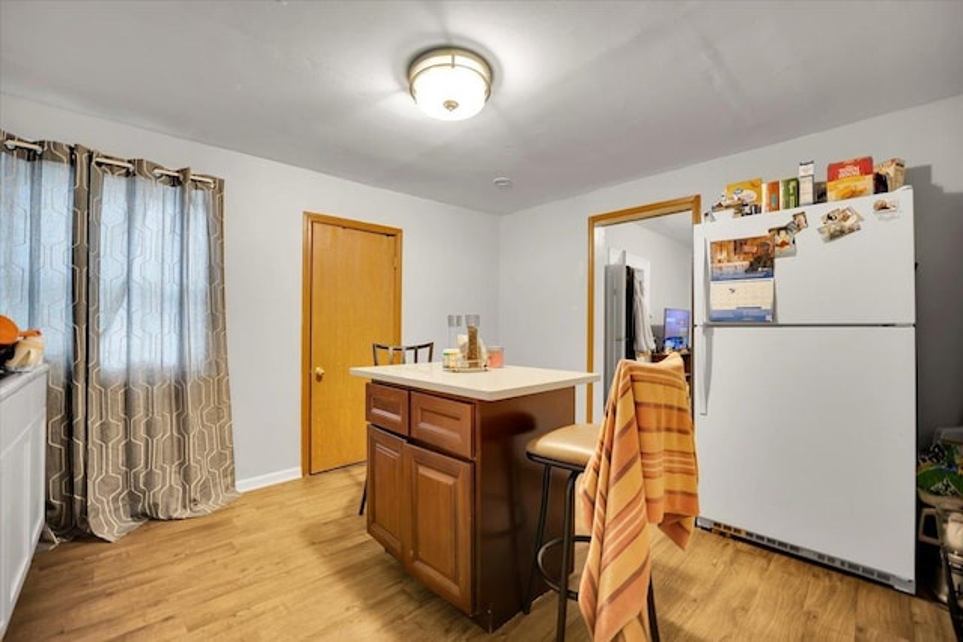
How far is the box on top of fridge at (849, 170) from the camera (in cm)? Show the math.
Endpoints: (826, 173), (873, 164)
True span ≈ 23.3 cm
Span in pixels = √((873 − 826)² + (173 − 164)²) = 48 px
Focal length ≈ 430 px
Distance = focal length × true span ÷ span in pixels = 430 × 23.3 ÷ 48 = 208.7 cm
